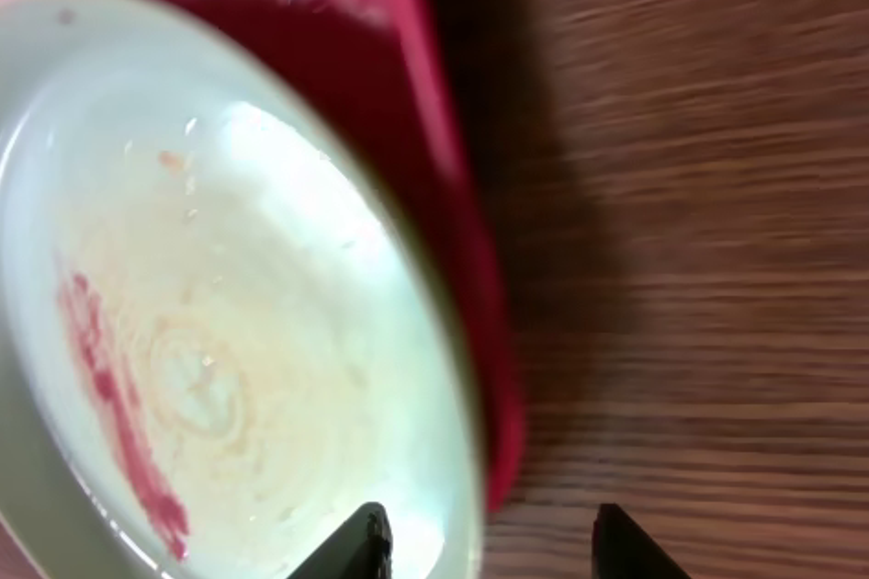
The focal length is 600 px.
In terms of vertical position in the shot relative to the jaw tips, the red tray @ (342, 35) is further up.
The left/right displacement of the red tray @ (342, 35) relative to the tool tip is 2.6cm left.
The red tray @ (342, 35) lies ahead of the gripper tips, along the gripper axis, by 4.2cm.
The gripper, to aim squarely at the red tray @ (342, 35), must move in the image up.
